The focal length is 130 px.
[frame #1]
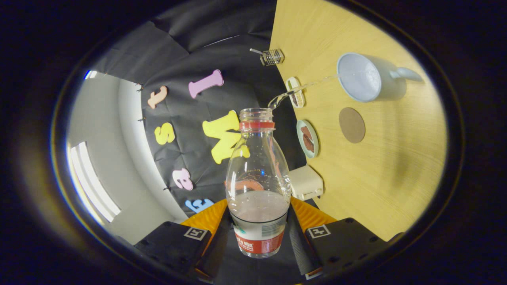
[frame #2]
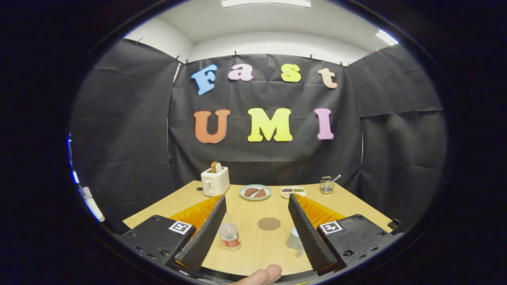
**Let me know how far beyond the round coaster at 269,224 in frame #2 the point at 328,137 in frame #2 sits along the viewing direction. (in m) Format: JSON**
{"estimate_m": 0.511}

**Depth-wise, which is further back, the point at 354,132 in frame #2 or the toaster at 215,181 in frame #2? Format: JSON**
{"estimate": "point at 354,132 in frame #2"}

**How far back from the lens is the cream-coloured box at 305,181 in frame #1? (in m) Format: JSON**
{"estimate_m": 0.565}

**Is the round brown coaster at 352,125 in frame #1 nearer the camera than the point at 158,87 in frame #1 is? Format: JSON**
{"estimate": true}

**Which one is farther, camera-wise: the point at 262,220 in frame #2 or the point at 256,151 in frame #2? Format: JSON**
{"estimate": "point at 256,151 in frame #2"}

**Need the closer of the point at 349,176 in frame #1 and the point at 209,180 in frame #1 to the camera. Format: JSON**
{"estimate": "point at 349,176 in frame #1"}

